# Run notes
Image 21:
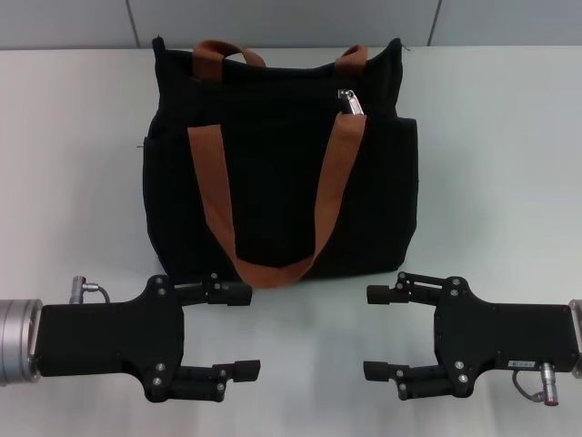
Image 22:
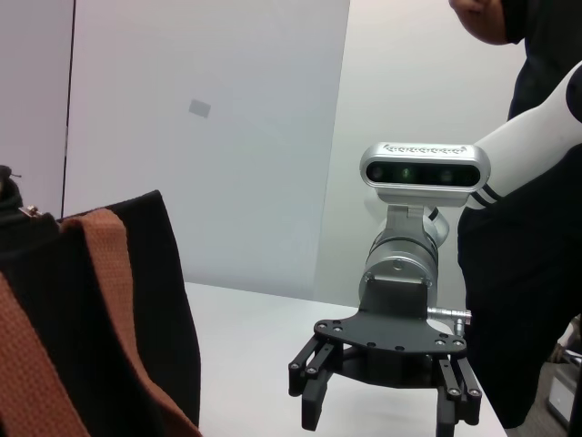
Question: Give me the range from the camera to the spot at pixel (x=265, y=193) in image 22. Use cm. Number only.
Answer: 85

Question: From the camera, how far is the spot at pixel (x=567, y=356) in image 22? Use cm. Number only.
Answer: 198

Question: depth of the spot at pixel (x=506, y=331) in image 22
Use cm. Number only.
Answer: 95

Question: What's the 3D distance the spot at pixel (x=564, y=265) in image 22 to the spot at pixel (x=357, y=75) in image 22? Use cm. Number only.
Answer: 95

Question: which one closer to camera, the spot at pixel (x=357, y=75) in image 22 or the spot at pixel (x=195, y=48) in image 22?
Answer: spot at pixel (x=195, y=48) in image 22

